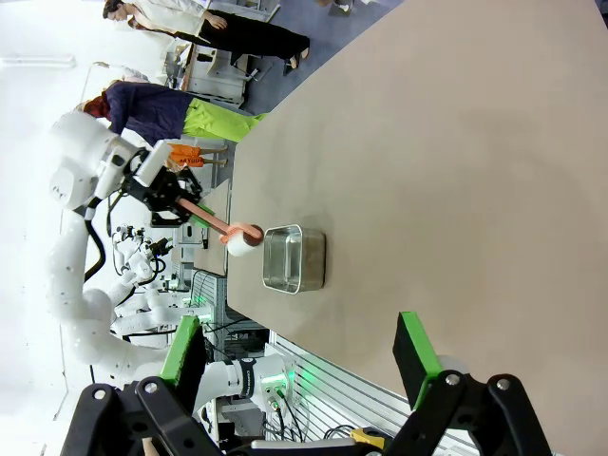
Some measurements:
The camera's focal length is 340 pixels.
<question>How much further from the lens than the spot at pixel <540, 107> is the spot at pixel <141, 161>? Use meters. Answer in JSON.</question>
<answer>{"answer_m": 0.238}</answer>
<question>closer one? the spot at pixel <281, 368> / the spot at pixel <222, 185>
Answer in JSON.</question>
<answer>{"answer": "spot at pixel <281, 368>"}</answer>
<question>Tell me the distance from the camera to the spot at pixel <468, 69>. Use meters. Answer in JSON.</question>
<answer>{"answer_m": 0.356}</answer>
<question>camera to the spot at pixel <272, 130> longer than camera to the spot at pixel <393, 35>? Answer in JSON.</question>
<answer>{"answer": true}</answer>
<question>Please give distance of the spot at pixel <141, 161> from the spot at pixel <222, 185>. Use meters. Answer in JSON.</question>
<answer>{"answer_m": 1.774}</answer>
